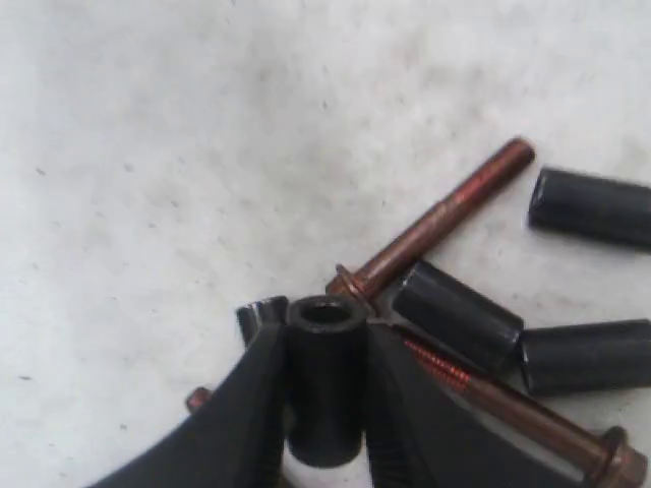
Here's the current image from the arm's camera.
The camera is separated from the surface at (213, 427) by 7.4 cm.
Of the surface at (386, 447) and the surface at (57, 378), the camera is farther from the surface at (57, 378).
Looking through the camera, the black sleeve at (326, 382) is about 10.3 cm away.
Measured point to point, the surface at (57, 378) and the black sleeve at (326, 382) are 13.6 cm apart.
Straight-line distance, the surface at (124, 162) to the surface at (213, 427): 13.7 cm.
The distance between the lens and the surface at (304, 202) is 16.9 cm.
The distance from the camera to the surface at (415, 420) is 7.7 cm.
